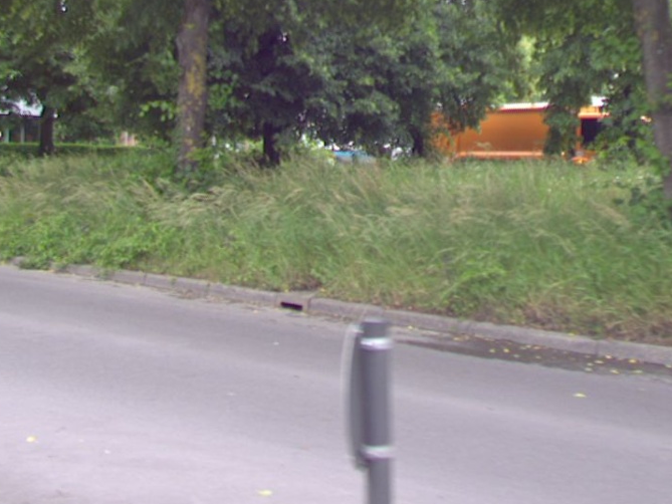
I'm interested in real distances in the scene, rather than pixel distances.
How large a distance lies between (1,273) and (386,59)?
497 inches

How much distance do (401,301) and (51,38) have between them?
39.4 feet

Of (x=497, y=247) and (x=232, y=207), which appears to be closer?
(x=497, y=247)

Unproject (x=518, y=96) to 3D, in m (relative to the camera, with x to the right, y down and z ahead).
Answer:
(6.33, -5.21, 34.07)

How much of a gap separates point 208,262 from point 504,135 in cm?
2688

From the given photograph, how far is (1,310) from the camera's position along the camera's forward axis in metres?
11.0

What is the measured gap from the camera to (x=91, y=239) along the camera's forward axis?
46.7ft

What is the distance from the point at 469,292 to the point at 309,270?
2.55 meters

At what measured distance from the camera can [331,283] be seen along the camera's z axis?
11.0 meters

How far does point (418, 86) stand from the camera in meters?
25.9

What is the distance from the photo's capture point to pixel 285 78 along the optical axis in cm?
2537

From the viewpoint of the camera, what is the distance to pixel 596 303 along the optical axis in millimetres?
8205

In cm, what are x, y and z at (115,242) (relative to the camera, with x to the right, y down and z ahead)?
(-305, -15, 1410)

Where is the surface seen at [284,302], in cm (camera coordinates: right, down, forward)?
(-54, 51, 1082)

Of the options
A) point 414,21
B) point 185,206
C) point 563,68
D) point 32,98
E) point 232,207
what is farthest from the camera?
point 32,98

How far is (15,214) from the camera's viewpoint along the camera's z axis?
15949 mm

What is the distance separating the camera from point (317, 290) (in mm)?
11236

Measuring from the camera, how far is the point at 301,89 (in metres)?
24.5

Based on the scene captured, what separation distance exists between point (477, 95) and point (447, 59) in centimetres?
133

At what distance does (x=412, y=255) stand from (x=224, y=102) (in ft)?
18.7

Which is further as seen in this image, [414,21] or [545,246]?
[414,21]

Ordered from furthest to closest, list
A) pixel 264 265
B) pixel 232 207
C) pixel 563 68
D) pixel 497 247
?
1. pixel 563 68
2. pixel 232 207
3. pixel 264 265
4. pixel 497 247

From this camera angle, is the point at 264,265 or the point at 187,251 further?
the point at 187,251
